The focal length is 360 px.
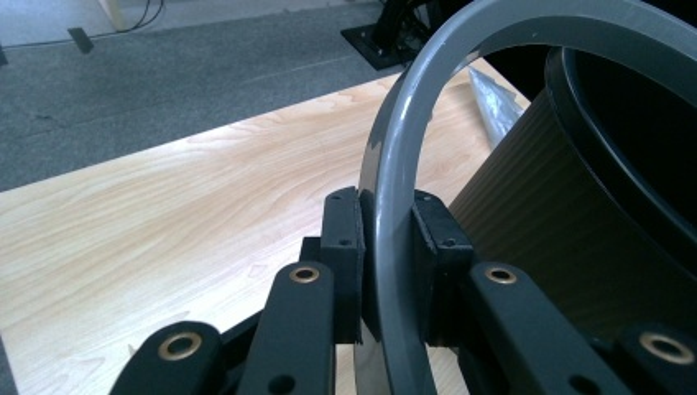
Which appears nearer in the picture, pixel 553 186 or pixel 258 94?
pixel 553 186

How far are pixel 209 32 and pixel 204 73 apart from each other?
10.61 inches

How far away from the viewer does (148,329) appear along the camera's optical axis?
316 millimetres

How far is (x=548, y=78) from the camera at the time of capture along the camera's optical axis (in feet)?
0.726

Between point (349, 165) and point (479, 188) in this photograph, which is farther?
point (349, 165)

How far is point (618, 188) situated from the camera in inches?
6.72

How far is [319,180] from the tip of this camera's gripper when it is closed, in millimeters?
344

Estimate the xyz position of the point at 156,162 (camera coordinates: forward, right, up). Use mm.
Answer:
(407, -219, 40)

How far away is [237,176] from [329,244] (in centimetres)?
37.3

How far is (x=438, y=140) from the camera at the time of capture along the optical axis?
551 mm

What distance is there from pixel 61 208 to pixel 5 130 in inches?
41.52

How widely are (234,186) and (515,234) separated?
0.302m

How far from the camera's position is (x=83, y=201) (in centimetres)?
36.1

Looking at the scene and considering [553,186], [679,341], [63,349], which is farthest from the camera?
[63,349]

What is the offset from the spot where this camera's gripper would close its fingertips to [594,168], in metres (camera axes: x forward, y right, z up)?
(0.066, 0.115, 0.022)

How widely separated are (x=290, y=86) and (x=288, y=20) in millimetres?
475

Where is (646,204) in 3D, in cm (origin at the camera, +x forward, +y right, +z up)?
(16.2, 13.7, -0.3)

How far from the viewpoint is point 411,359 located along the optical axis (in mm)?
76

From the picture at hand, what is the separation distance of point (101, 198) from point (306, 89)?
4.002 feet

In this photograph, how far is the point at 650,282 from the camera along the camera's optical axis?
179mm

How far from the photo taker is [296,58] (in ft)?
5.226

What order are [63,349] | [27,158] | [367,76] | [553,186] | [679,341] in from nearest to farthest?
1. [679,341]
2. [553,186]
3. [63,349]
4. [27,158]
5. [367,76]

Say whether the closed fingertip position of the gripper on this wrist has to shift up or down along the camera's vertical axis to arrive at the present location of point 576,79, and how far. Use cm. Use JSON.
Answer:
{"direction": "up", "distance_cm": 7.5}

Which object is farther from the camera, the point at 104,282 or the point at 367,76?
the point at 367,76

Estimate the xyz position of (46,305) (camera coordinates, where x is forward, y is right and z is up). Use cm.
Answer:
(30.5, -26.0, -9.3)

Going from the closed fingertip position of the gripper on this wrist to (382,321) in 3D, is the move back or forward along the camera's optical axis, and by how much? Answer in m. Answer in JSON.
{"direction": "back", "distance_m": 0.036}

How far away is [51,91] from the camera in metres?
1.181
